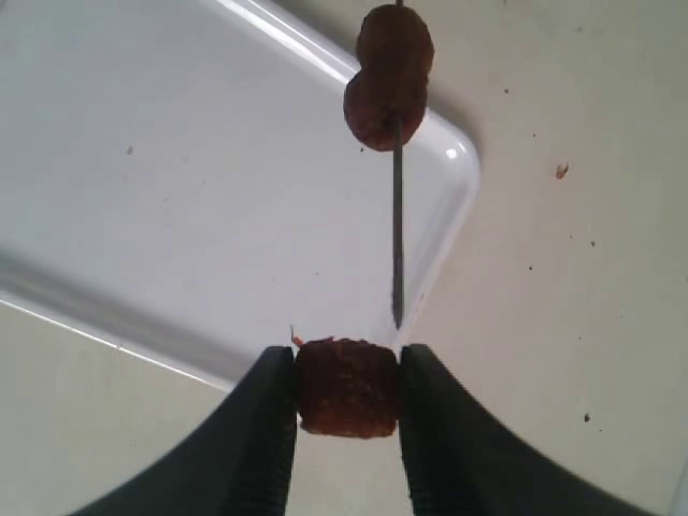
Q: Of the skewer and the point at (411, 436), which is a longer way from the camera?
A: The skewer is the farther one.
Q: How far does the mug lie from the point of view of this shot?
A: I can't spot any mug.
